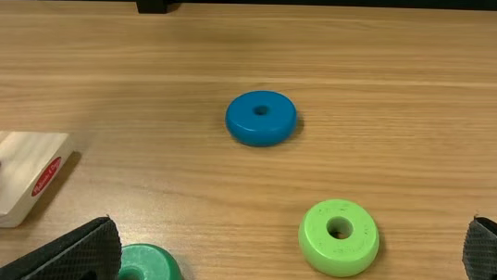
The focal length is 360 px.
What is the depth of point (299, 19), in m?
0.561
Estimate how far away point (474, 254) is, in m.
0.090
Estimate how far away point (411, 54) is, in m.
0.478
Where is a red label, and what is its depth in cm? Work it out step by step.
Position in the image: (48, 174)
Opposite edges: (32, 196), (59, 157)
Apparent span = sqrt((59 - 32)^2 + (196 - 157)^2) = 47 px
Physical span ≈ 3.6 cm
Depth = focal length * physical span / apparent span = 360 * 3.6 / 47 = 27.6 cm
